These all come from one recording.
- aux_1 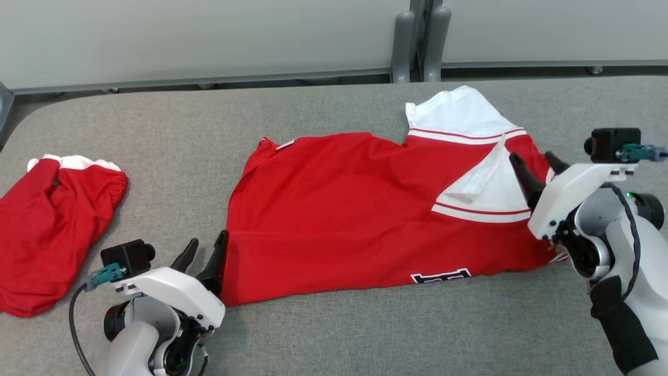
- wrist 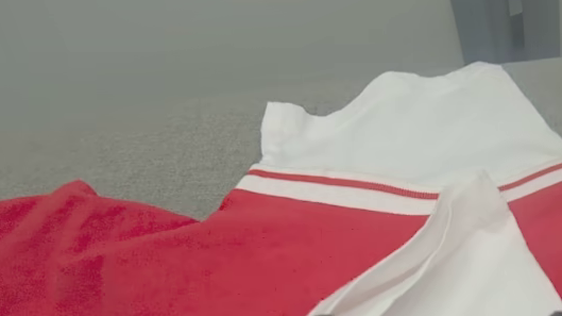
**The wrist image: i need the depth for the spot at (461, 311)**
164 millimeters

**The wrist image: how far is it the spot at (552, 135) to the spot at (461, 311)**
100 millimeters

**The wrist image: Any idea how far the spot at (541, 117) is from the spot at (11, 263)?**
251 millimeters

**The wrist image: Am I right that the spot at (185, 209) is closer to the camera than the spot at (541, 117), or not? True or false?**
false

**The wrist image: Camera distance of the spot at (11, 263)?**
272 millimeters

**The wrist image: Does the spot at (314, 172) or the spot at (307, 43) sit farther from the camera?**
the spot at (307, 43)

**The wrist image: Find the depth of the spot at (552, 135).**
216 millimeters

